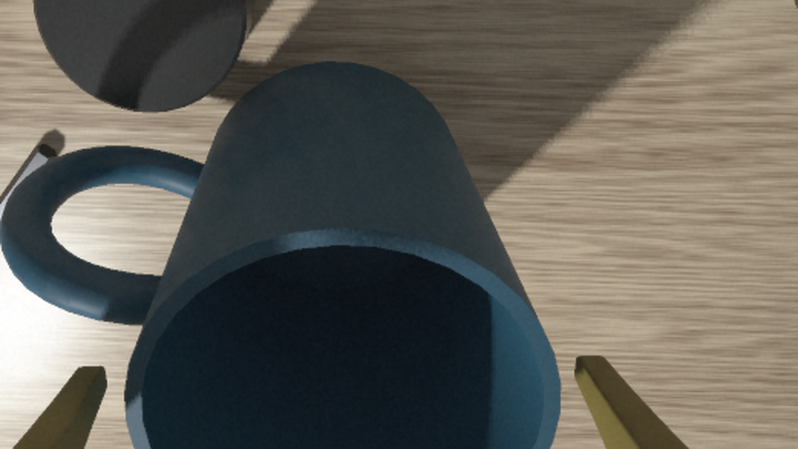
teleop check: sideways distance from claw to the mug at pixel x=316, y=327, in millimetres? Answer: Left: 5 mm.
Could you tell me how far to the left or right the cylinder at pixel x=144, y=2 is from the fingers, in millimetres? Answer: Left: 46 mm.
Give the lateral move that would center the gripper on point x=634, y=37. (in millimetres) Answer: Right: 83 mm.
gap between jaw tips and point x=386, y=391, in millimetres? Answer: Approximately 42 mm.
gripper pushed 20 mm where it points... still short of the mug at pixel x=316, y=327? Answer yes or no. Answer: Yes.
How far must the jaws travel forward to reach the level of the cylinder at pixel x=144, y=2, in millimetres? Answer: Approximately 51 mm.
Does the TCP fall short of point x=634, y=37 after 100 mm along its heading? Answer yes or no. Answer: No.
